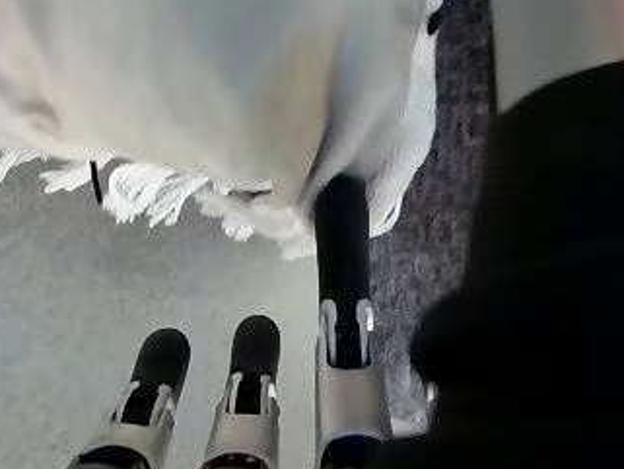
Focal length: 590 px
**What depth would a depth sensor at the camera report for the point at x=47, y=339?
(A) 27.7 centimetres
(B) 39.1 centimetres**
B

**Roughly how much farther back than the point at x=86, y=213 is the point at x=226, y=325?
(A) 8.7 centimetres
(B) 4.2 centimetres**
A

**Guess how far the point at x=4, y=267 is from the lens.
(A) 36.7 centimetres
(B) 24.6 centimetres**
A

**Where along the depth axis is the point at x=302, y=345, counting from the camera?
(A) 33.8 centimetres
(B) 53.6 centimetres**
B

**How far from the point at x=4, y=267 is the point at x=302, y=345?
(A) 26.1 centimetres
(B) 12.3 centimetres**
A

